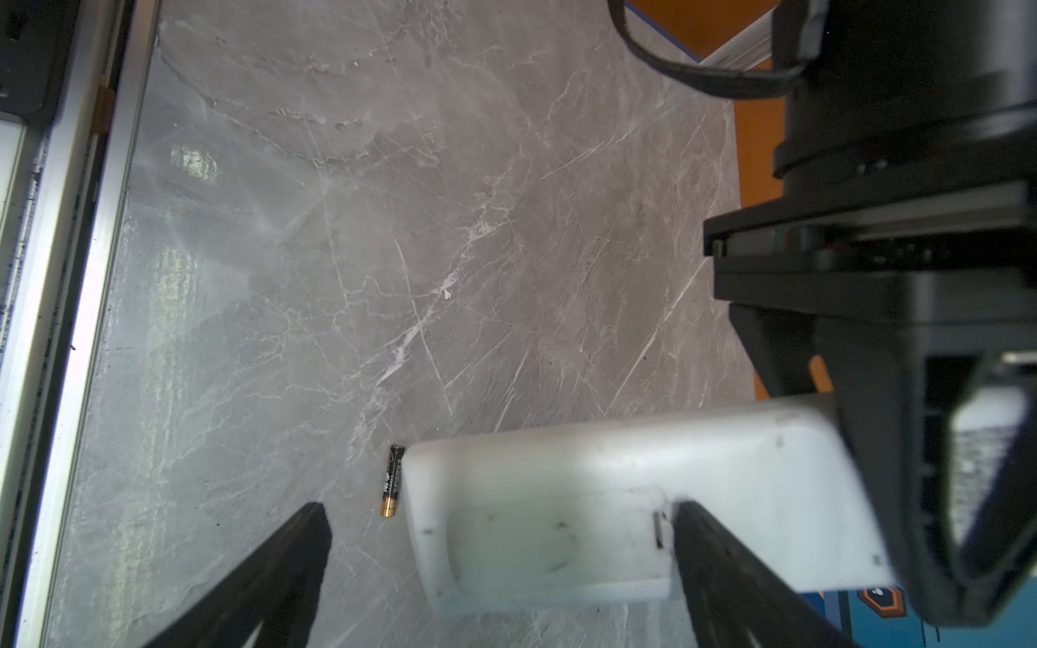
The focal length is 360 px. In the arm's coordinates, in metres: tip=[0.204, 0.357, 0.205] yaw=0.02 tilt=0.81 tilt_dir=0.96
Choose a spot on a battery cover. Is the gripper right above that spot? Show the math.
Battery cover: at (560, 538)
Where the gripper would land: (494, 516)
Error right in the picture: about 0.015 m
Error up in the picture: about -0.006 m
Picture right, in the arm's axes = (cos(yaw), sin(yaw)) = (cos(0.02), sin(0.02)) = (1.000, 0.020)
Picture up, in the arm's axes = (-sin(yaw), cos(yaw)) = (-0.020, 1.000)
Move = error right * picture right + error up * picture up = 0.015 * (1.000, 0.020) + (-0.006) * (-0.020, 1.000) = (0.015, -0.006) m
New position = tip + move = (0.204, 0.357) + (0.015, -0.006) = (0.219, 0.351) m
Length of the move = sqrt(0.015^2 + (-0.006)^2) = 0.016 m
Lined up (within 0.02 m)? 0.016 < 0.02, so yes
